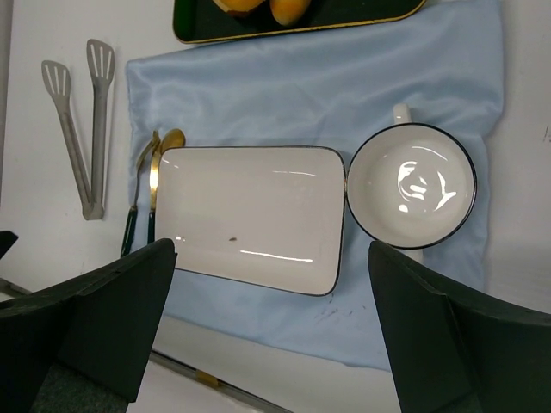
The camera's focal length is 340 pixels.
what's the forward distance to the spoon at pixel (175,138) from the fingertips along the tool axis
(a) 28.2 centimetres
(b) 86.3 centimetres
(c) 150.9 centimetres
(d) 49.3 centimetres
a
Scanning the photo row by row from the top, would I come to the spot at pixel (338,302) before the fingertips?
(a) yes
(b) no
b
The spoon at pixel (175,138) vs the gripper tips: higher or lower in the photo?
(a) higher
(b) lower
a
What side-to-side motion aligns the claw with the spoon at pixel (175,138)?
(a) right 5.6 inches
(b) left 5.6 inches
b
